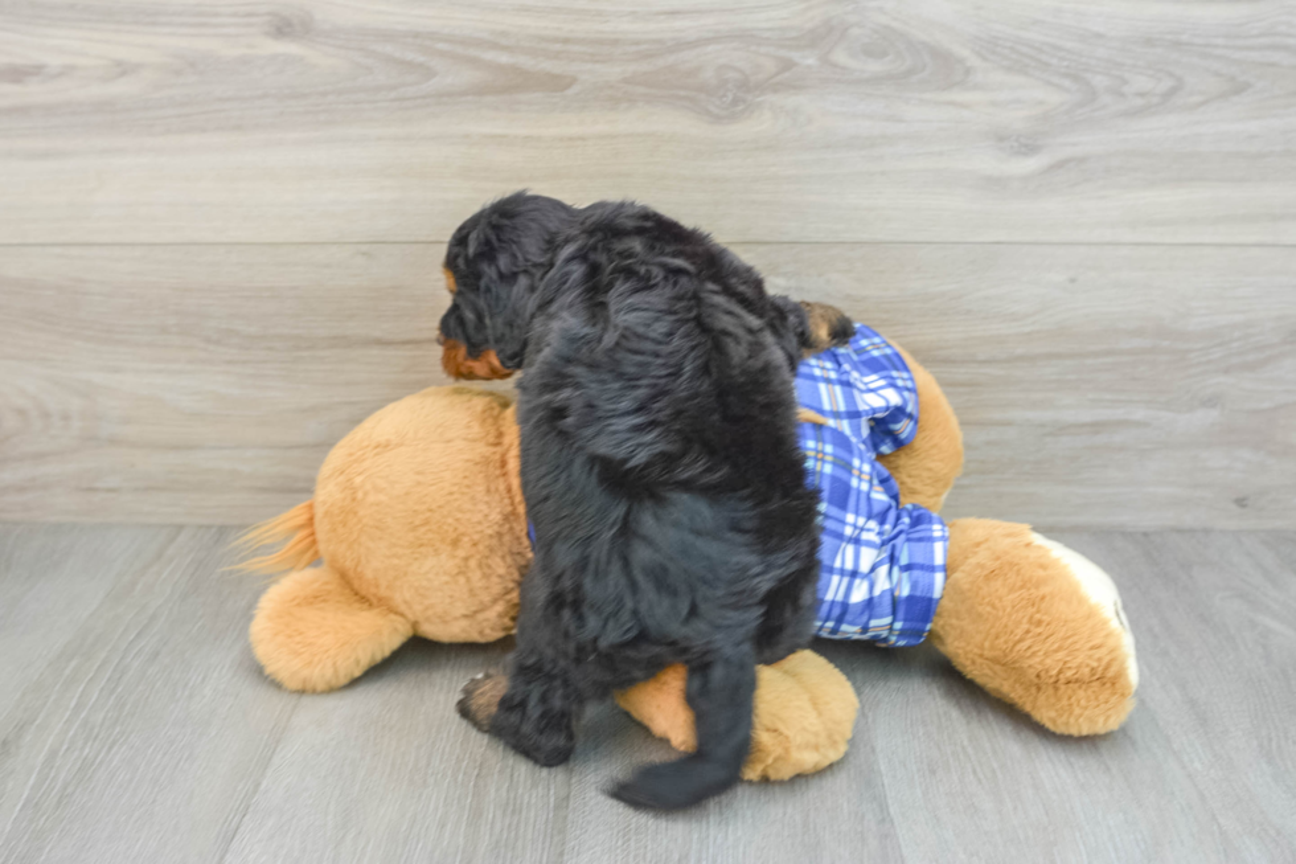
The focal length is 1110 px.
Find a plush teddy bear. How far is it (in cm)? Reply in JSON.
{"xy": [880, 565], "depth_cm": 62.5}
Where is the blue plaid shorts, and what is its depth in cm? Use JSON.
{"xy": [868, 496], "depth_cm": 62.5}
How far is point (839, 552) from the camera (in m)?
0.608
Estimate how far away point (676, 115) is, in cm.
69.7
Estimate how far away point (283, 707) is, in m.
0.651
